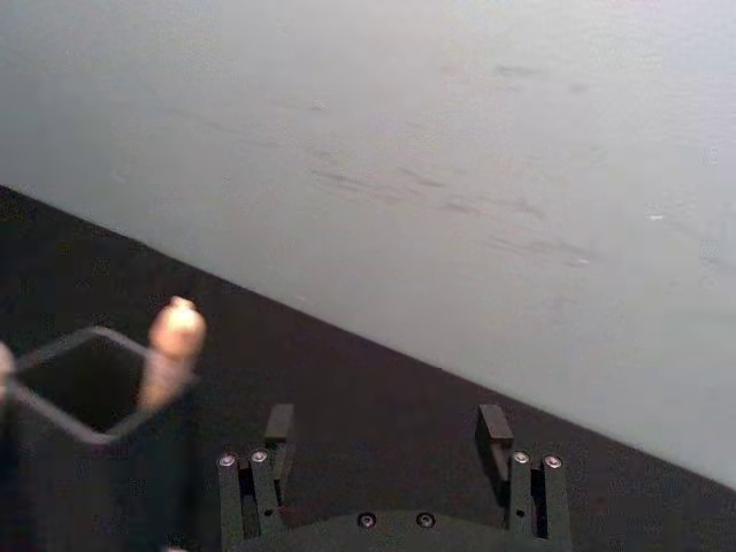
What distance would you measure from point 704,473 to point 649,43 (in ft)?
1.217

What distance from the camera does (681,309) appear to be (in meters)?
0.366

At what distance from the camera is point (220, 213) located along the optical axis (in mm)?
526

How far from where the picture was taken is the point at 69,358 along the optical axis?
0.215 meters

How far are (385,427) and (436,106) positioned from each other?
278 millimetres

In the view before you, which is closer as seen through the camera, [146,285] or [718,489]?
[718,489]

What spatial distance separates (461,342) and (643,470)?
0.188m

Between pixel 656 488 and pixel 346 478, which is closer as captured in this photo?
pixel 346 478

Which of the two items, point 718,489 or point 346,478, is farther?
point 718,489

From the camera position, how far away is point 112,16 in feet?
1.624

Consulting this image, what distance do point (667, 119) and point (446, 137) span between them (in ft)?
0.538

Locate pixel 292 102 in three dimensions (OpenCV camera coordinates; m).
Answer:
(-0.072, -0.171, 0.444)

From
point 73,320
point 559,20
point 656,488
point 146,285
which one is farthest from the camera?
point 146,285

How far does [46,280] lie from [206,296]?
164mm

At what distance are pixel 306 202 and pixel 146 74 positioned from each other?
23.7 cm

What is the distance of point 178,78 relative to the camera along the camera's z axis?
48.7 cm

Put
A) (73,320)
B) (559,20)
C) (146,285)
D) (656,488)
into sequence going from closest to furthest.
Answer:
1. (559,20)
2. (656,488)
3. (73,320)
4. (146,285)

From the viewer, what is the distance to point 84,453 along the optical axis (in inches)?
6.78

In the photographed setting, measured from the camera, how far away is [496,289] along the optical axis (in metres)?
0.423

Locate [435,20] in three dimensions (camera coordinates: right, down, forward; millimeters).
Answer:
(57, -210, 368)

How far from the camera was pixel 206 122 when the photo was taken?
492mm

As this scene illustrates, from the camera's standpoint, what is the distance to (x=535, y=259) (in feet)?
1.310

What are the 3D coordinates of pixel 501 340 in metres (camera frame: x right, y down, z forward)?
(0.132, 0.063, 0.439)
